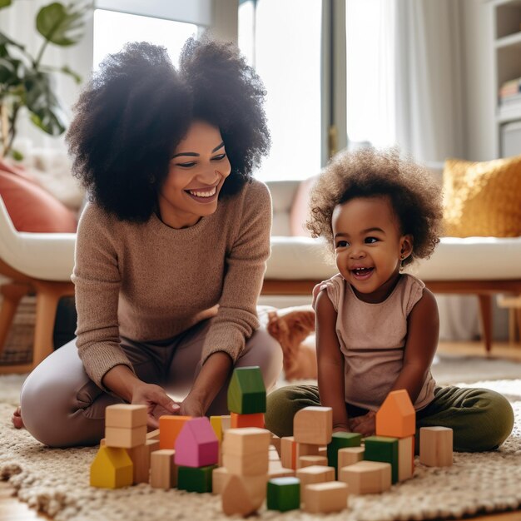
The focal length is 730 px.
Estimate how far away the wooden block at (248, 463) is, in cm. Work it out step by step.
Endpoints: (223, 465), (268, 462)
Actual size: about 5.2 cm
Apparent size = sqrt((268 - 223)^2 + (465 - 462)^2) = 45 px
Depth = focal length * actual size / apparent size = 730 * 5.2 / 45 = 84.4 cm
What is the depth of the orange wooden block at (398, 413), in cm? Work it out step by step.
Endpoints: (397, 390), (397, 438)
Actual size: about 6.5 cm
Apparent size = 438 - 390 = 48 px
Depth = focal length * actual size / apparent size = 730 * 6.5 / 48 = 98.9 cm
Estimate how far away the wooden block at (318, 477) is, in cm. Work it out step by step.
Endpoints: (297, 477), (334, 468)
Actual size: about 4.7 cm
Apparent size = sqrt((334 - 297)^2 + (477 - 468)^2) = 38 px
Depth = focal length * actual size / apparent size = 730 * 4.7 / 38 = 90.3 cm
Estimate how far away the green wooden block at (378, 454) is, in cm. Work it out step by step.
Endpoints: (392, 438), (392, 483)
Actual size: about 6.1 cm
Apparent size = 483 - 438 = 45 px
Depth = focal length * actual size / apparent size = 730 * 6.1 / 45 = 99.0 cm
